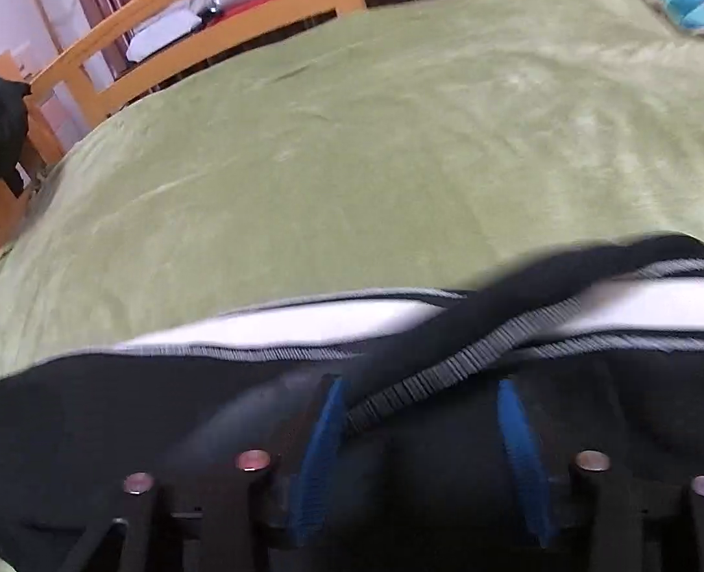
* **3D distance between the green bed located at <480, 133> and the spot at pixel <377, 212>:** 13cm.
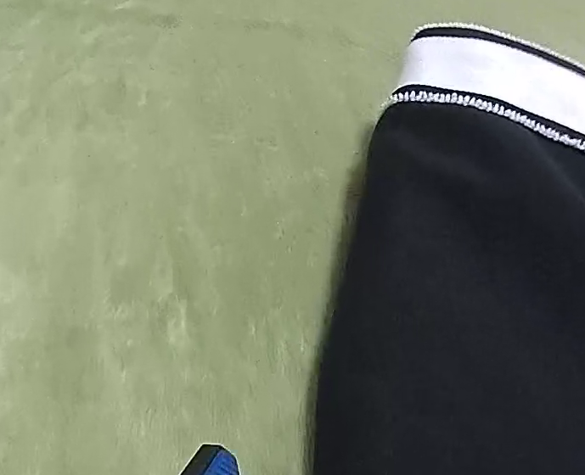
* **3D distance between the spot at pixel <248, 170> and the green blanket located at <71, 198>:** 7cm.
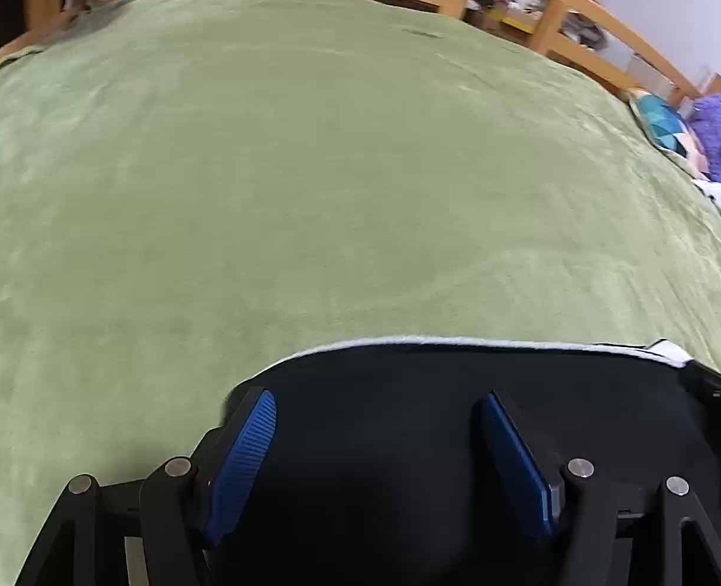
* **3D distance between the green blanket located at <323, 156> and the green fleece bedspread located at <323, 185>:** 3cm.
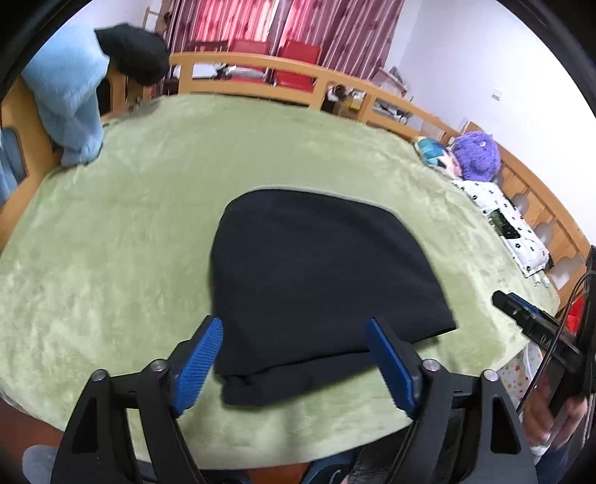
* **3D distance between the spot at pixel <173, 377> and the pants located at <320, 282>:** 20cm.
